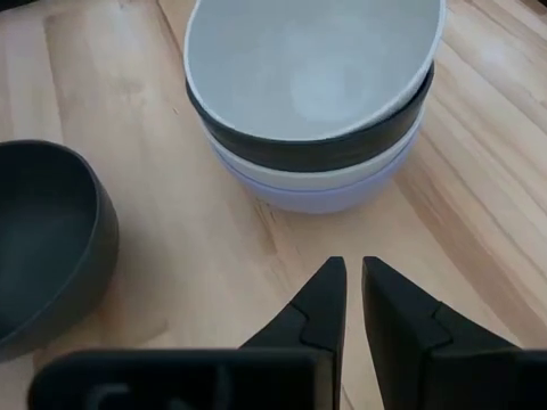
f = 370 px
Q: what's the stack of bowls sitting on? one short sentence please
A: the stack of bowls is sitting on a wooden surface.
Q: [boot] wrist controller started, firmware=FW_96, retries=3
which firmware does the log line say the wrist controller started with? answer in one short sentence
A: the wrist controller started with firmware FW_96.
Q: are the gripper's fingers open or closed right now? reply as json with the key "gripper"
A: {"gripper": "slightly open"}
Q: After going 0.45 metres forward, am I still short of the white bowl at [303, 57]? True or false?
A: false
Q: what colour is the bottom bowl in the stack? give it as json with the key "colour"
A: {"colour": "light purple"}
